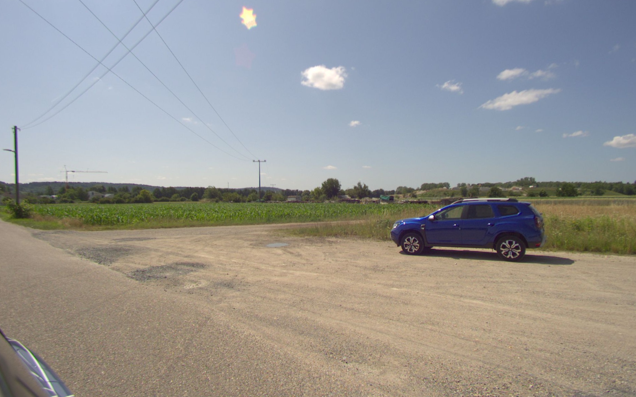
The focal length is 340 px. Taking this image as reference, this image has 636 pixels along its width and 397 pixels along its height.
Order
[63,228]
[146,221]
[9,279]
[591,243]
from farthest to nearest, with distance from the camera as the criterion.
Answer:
[146,221] > [63,228] > [591,243] > [9,279]

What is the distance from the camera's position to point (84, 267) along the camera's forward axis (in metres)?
8.59

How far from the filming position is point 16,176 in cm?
3056

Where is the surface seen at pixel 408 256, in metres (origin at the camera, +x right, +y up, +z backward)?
(2.80, -1.75, -10.75)

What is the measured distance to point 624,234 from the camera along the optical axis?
459 inches

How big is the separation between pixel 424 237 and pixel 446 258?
2.97ft

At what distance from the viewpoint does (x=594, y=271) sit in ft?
25.8

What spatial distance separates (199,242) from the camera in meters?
14.0

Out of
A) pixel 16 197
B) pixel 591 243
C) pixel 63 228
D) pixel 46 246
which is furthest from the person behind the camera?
pixel 16 197

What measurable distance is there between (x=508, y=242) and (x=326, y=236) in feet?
25.7

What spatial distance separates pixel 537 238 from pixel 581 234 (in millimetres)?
4184

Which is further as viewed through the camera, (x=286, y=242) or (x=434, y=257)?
(x=286, y=242)

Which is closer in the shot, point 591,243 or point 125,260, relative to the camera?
point 125,260

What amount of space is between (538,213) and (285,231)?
1251 centimetres

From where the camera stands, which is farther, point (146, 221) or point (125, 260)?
point (146, 221)

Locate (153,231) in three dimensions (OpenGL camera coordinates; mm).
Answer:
(-9356, -1791, -19426)

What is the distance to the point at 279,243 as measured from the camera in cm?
1424

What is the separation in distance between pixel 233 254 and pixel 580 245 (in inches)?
447

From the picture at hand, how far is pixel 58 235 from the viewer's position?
56.6 ft

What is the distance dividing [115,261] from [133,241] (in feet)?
17.6

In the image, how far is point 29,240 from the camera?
1494cm

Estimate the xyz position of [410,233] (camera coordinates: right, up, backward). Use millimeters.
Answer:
(2941, -1083, -10951)

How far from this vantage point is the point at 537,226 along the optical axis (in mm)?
8978
